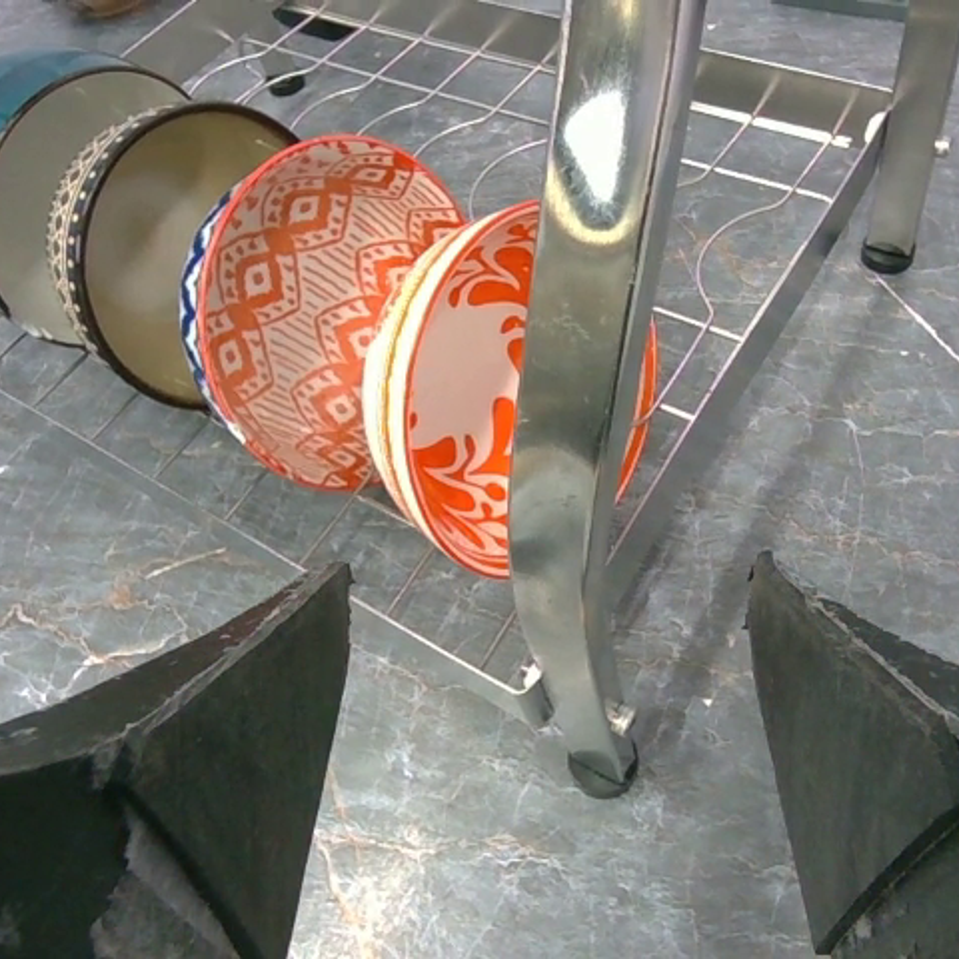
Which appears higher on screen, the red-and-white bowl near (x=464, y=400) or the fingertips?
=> The red-and-white bowl near (x=464, y=400)
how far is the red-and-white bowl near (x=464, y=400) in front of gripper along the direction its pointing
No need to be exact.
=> About 0.09 metres
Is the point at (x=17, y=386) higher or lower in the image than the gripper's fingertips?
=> Higher
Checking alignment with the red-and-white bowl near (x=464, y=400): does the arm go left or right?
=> Left
